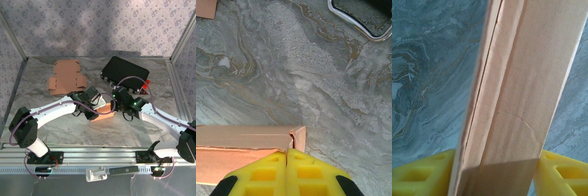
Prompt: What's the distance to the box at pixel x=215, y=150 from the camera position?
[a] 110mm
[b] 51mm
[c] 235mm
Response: [a]

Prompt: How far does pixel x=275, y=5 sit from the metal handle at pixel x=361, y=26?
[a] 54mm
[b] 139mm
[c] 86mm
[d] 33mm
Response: [b]

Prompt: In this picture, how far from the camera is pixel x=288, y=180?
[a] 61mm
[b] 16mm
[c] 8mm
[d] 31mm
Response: [a]

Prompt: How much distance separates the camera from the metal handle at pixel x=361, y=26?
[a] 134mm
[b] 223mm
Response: [b]

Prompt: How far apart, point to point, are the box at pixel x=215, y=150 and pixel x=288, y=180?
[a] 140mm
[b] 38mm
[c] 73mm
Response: [c]

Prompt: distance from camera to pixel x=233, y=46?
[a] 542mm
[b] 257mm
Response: [b]

